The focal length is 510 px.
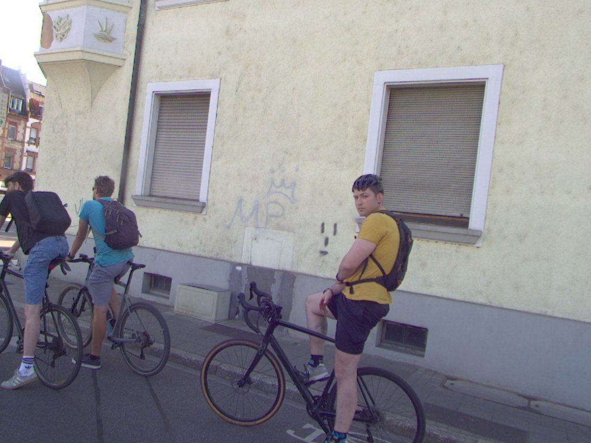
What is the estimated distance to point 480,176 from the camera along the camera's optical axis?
640 cm

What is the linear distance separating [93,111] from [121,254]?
17.5ft

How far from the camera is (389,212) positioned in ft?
12.0

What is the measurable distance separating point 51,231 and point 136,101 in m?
5.25

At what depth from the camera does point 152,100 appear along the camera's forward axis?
28.4 ft

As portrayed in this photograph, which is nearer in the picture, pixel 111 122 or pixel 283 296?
pixel 283 296

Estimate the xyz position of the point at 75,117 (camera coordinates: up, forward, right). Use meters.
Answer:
(1.93, 9.43, -4.21)

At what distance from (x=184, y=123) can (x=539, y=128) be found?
523 centimetres

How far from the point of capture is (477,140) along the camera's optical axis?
6617 millimetres

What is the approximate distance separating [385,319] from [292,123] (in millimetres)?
4441

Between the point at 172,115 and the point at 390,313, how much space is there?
20.5 ft

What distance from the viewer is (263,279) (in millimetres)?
7451

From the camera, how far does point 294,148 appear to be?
24.5 feet

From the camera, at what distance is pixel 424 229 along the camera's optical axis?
6.51 metres

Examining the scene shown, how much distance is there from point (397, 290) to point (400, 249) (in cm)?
27

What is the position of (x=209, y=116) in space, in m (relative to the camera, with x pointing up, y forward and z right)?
(1.62, 8.08, -1.38)

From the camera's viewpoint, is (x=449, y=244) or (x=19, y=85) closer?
(x=449, y=244)

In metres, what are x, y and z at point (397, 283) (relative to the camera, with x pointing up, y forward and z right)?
(-0.40, 3.56, 0.68)

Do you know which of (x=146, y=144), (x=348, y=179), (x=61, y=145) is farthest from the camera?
(x=61, y=145)

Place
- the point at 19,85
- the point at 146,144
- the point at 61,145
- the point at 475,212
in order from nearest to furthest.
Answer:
the point at 475,212, the point at 146,144, the point at 61,145, the point at 19,85

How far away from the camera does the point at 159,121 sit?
8758 mm

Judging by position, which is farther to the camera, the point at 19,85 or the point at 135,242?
the point at 19,85

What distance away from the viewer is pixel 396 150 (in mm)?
7013
